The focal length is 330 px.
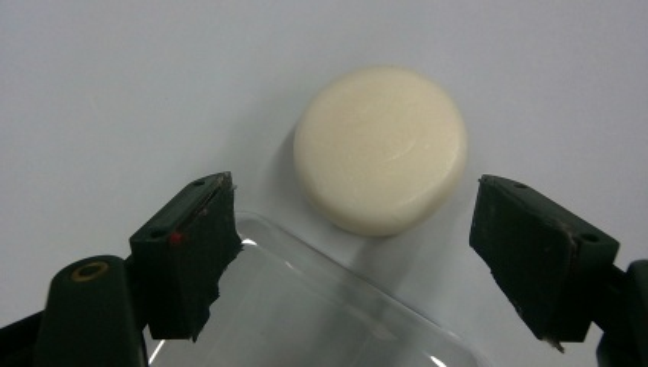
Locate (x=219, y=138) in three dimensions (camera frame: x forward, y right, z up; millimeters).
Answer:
(169, -53, 23)

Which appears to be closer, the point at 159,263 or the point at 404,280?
the point at 159,263

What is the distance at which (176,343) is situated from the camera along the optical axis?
0.147 m

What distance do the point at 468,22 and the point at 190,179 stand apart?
16.2 cm

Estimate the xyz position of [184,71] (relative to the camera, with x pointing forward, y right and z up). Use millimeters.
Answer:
(180, -77, 62)

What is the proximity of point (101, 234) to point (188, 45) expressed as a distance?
0.110 meters

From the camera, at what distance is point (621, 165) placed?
144 millimetres

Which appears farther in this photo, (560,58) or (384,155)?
(560,58)

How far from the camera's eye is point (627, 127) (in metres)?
0.148

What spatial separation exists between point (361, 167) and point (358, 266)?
49mm

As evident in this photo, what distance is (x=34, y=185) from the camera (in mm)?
174

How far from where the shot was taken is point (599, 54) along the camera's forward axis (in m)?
0.157

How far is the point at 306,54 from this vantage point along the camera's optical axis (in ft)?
0.572

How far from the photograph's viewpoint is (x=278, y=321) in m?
0.145

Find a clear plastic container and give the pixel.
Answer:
(306, 314)

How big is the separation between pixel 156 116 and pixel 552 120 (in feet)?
0.643

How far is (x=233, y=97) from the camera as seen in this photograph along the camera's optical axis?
0.173 meters

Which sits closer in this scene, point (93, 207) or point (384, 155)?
point (384, 155)

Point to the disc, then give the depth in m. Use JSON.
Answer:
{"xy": [381, 149], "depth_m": 0.122}
